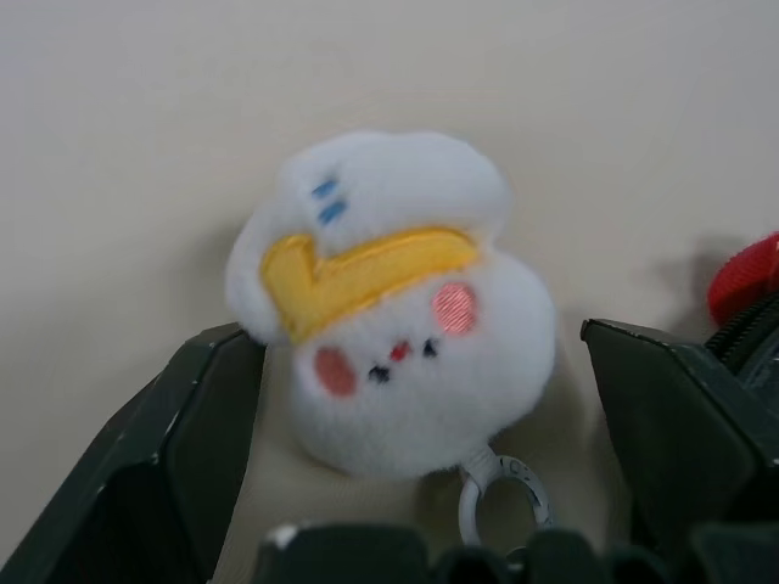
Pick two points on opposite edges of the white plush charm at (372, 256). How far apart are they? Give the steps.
Actual span ~ 7.0 cm
Endpoints: (314, 145), (476, 451)
Apparent span = sqrt((476 - 314)**2 + (451 - 145)**2) = 346 px
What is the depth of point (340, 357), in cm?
8.5
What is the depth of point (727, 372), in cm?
7.0
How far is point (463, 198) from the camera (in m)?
0.09
